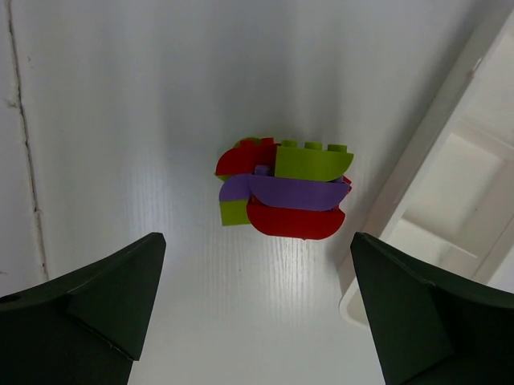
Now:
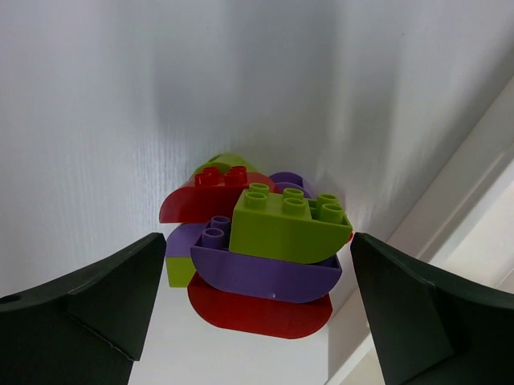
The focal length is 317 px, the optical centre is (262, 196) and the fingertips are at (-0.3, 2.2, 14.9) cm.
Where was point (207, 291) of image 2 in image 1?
[261, 208]
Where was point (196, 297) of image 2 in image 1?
[253, 214]
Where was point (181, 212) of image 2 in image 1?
[232, 165]
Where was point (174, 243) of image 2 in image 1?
[226, 190]
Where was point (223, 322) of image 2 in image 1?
[272, 231]
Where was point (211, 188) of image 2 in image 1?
[252, 147]
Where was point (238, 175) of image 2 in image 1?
[270, 138]
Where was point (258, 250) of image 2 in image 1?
[293, 174]
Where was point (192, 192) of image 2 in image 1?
[239, 151]
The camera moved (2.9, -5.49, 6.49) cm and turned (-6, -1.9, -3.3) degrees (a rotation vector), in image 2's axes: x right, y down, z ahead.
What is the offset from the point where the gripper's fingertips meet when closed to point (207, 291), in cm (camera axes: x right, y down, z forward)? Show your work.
Match in image 1: (261, 208)
Lens distortion: small
Corrected for the turn = (261, 208) rotated by (6, 1.9, 3.3) degrees = (272, 175)
Parallax in y = 175 - 291 = -116 px
Pixels from centre = 175 - 196 = -21 px
Depth = (focal length * move down - pixels from centre * move ahead) / parallax = (317 * (-5.49) - (-21) * 6.49) / (-116) = (-1740.33 - (-136.29)) / (-116) = -1604.04 / (-116) = 13.8 cm
Right of the camera = (x - centre x) * depth / focal length = (207 - 262) * 13.8 / 317 = -2.4 cm
Down from the camera = (y - centre y) * depth / focal length = (291 - 196) * 13.8 / 317 = 4.1 cm
From the fingertips = (right, down, depth) - fingertips = (-2.4, 4.1, 13.8) - (-0.3, 2.2, 14.9) = (-2.1, 1.9, -1.1) cm
Between the fingers? maybe
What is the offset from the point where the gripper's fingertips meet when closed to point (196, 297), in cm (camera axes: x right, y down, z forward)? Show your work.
Match in image 1: (253, 214)
Lens distortion: small
Corrected for the turn = (253, 214) rotated by (6, 1.9, 3.3) degrees = (263, 181)
Parallax in y = 181 - 297 = -116 px
Pixels from centre = 181 - 196 = -15 px
Depth = (focal length * move down - pixels from centre * move ahead) / parallax = (317 * (-5.49) - (-15) * 6.49) / (-116) = (-1740.33 - (-97.35)) / (-116) = -1642.98 / (-116) = 14.2 cm
Right of the camera = (x - centre x) * depth / focal length = (196 - 262) * 14.2 / 317 = -3.0 cm
Down from the camera = (y - centre y) * depth / focal length = (297 - 196) * 14.2 / 317 = 4.5 cm
From the fingertips = (right, down, depth) - fingertips = (-3.0, 4.5, 14.2) - (-0.3, 2.2, 14.9) = (-2.7, 2.3, -0.7) cm
Between the fingers? maybe
